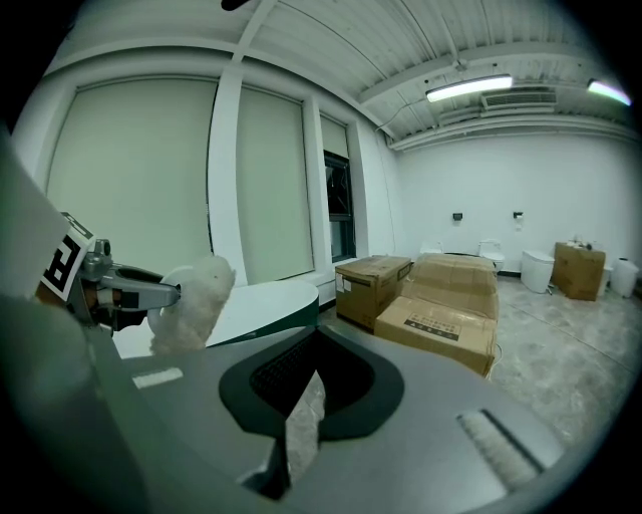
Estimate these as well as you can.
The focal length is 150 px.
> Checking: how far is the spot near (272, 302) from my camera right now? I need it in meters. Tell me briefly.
Depth: 0.97 m.
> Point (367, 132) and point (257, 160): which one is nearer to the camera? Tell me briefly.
Point (257, 160).
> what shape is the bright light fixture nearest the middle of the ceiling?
it's a long, thin rectangle.
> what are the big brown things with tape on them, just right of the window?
cardboard boxes
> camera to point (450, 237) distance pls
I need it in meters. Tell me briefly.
I'd estimate 2.15 m.
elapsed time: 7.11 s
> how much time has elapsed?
7.11 s
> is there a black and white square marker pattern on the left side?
yes, there's a black and white marker on the left.
